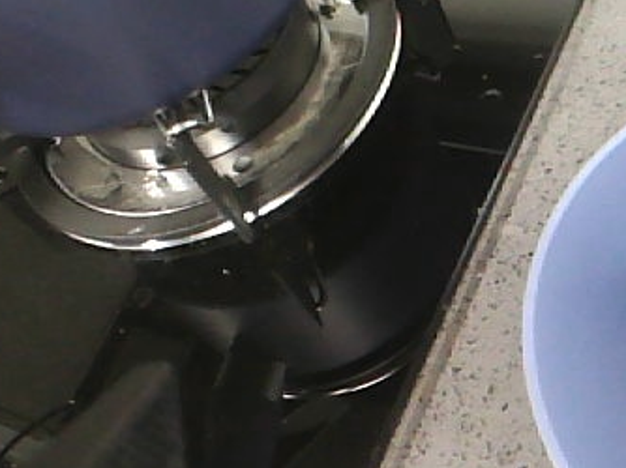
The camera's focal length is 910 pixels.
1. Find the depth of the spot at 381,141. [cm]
It's 35.7 cm away.
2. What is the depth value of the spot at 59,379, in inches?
13.8 in from the camera.
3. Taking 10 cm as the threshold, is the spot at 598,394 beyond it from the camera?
yes
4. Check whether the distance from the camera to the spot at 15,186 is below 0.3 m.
no
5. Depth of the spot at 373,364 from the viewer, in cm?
It's roughly 30.4 cm from the lens.
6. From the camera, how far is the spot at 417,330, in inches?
About 12.0 in.
